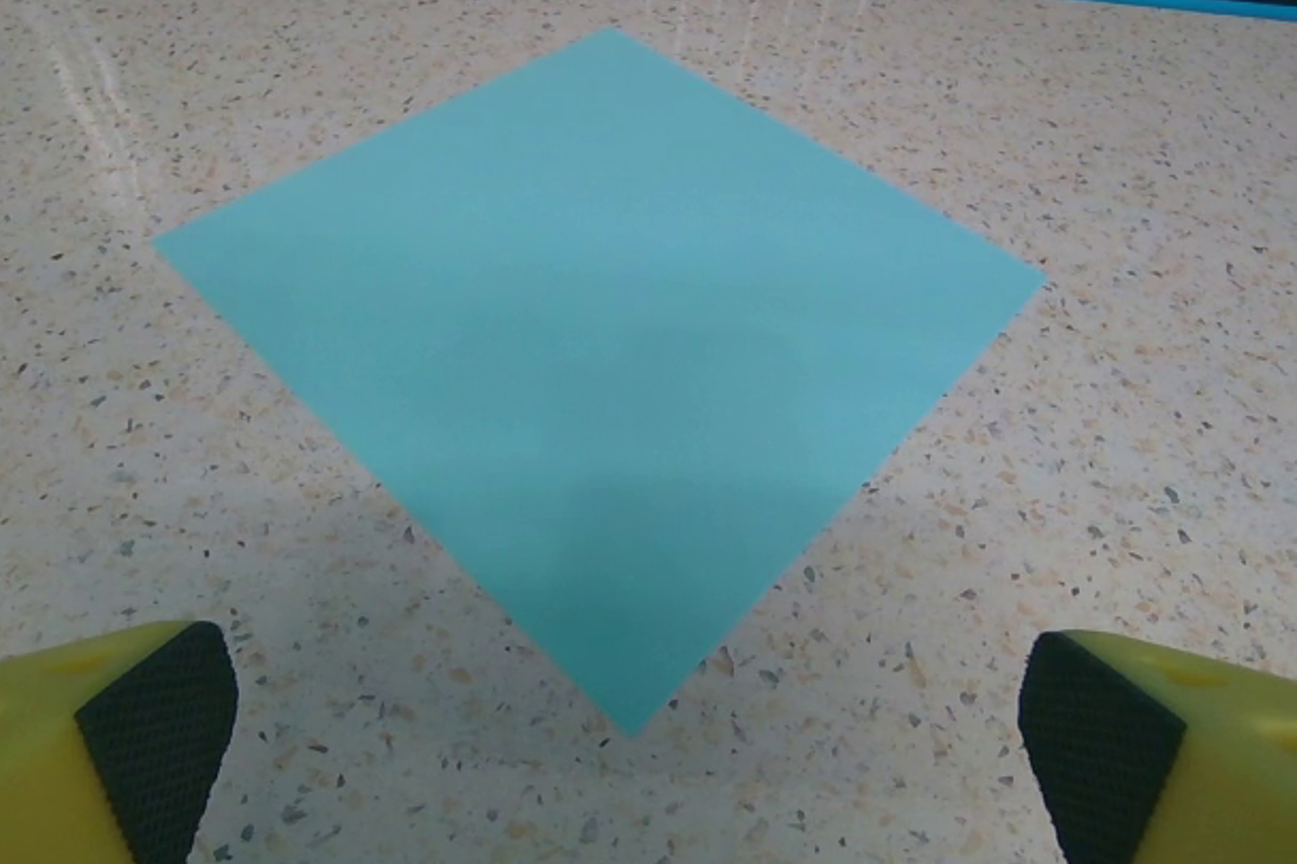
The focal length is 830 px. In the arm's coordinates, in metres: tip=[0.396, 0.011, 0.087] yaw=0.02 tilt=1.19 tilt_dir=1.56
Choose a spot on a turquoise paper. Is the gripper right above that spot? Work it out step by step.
Turquoise paper: at (621, 327)
Going straight down, the gripper lands at: (588, 827)
Gap right in the image ~ 0.004 m
Gap up in the image ~ 0.124 m
Image right, in the arm's axes = (cos(yaw), sin(yaw)) = (cos(0.02), sin(0.02)) = (1.000, 0.020)
Image up, in the arm's axes = (-sin(yaw), cos(yaw)) = (-0.020, 1.000)
Move = gap right * image right + gap up * image up = 0.004 * (1.000, 0.020) + 0.124 * (-0.020, 1.000) = (0.002, 0.124) m
Goal = tip + move = (0.396, 0.011) + (0.002, 0.124) = (0.398, 0.135) m
Distance to move = sqrt(0.002**2 + 0.124**2) = 0.124 m
Lined up (within 0.02 m)? 0.124 >= 0.02, so no
